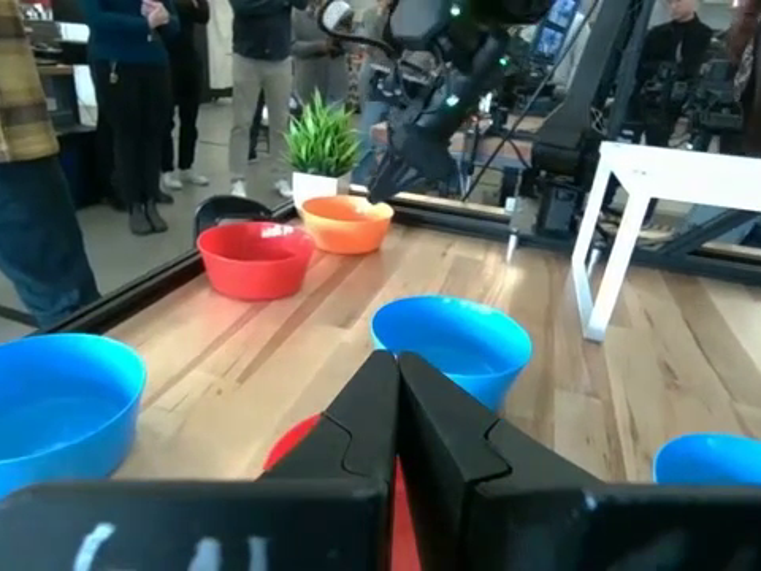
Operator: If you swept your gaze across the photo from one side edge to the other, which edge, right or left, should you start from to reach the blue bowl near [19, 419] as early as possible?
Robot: Left
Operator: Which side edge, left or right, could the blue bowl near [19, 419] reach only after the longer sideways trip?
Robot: Right
